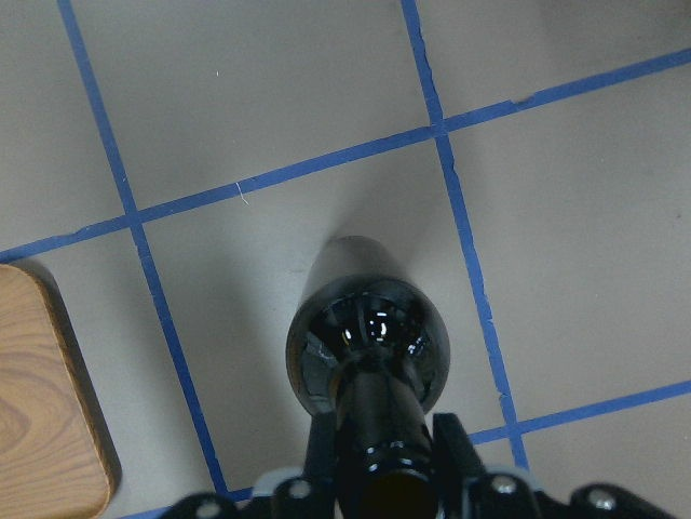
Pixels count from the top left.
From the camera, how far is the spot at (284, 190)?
~38 cm
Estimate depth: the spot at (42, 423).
~41 cm
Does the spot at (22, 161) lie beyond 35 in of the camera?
Nope
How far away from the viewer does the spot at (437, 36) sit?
~36 cm
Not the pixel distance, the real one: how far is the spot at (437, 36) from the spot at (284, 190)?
~16 cm
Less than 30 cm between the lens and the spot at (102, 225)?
Nope
